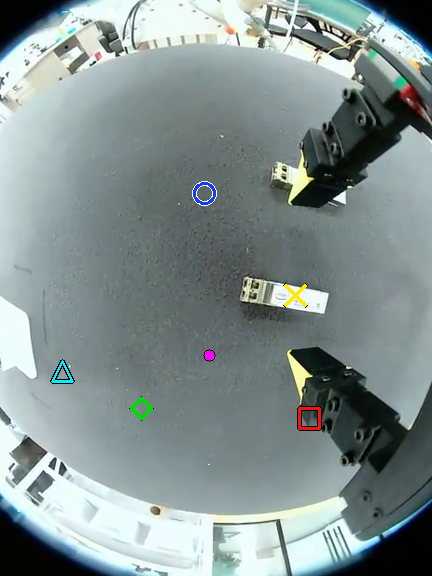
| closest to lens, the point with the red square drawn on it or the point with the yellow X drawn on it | point with the red square drawn on it |
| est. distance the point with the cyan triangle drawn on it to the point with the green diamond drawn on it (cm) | 9 |
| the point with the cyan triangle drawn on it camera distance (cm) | 13 |
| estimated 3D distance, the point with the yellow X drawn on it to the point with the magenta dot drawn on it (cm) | 7 |
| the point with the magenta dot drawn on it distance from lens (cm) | 13 |
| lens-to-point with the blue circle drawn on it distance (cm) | 12 |
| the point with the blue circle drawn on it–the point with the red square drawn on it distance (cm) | 14 |
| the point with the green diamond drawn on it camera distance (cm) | 13 |
